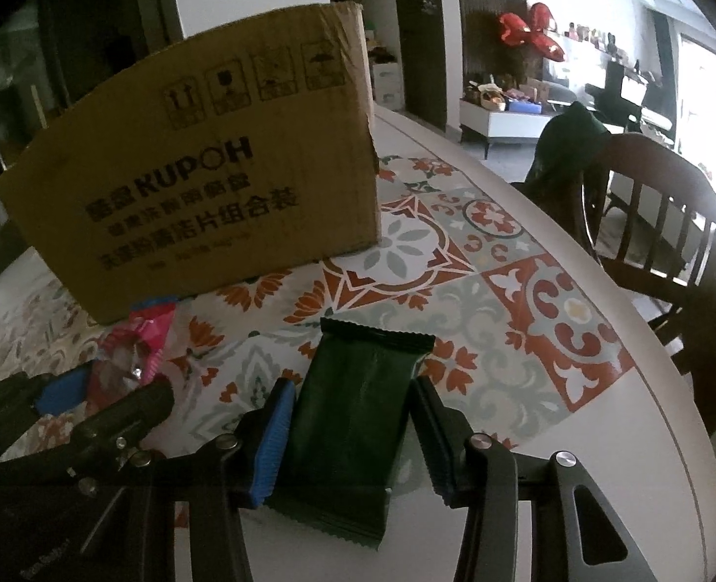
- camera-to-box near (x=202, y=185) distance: 13.0 centimeters.
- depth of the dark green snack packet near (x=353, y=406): 10.9 centimeters.
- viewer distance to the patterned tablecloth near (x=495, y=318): 14.9 centimeters.
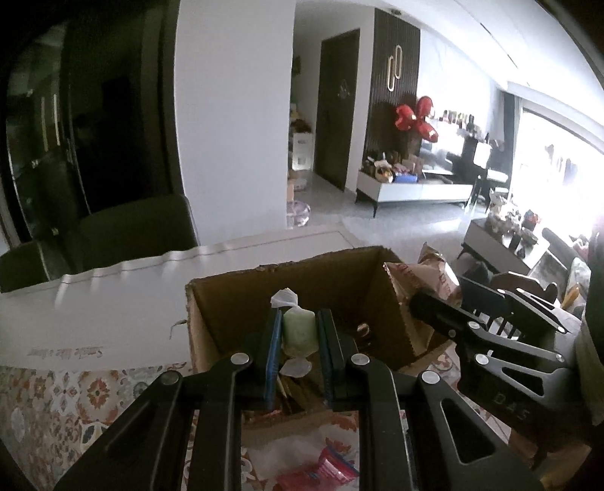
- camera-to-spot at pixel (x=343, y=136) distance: 247.7 centimeters.
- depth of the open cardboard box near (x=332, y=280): 27.3 centimeters.
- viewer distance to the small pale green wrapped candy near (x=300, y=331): 11.1 centimeters.
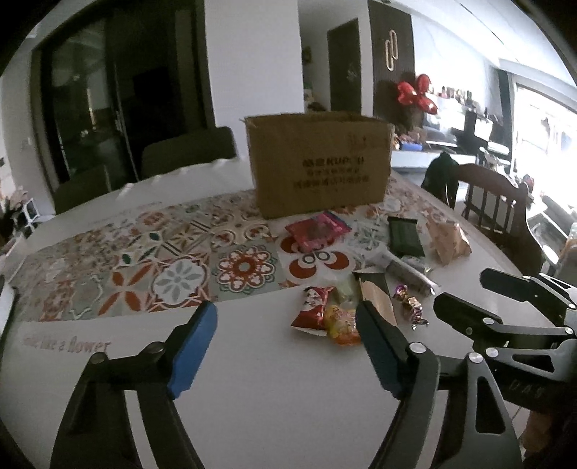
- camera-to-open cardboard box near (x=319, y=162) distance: 30.9 centimeters.
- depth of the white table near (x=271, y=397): 15.0 centimeters.
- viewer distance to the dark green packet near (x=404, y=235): 28.7 centimeters.
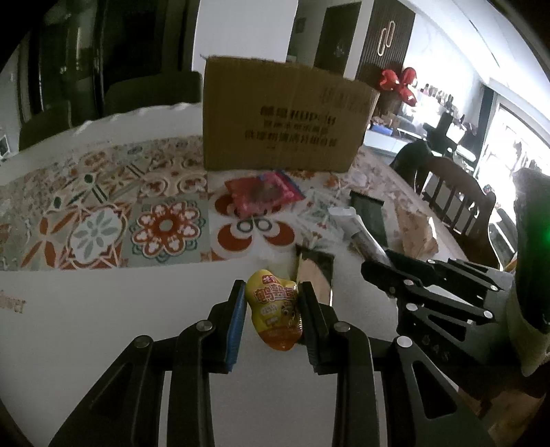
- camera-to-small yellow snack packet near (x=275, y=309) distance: 10.5 centimeters.
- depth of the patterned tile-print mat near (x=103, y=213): 18.9 centimeters.
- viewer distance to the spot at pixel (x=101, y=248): 16.0 centimeters.
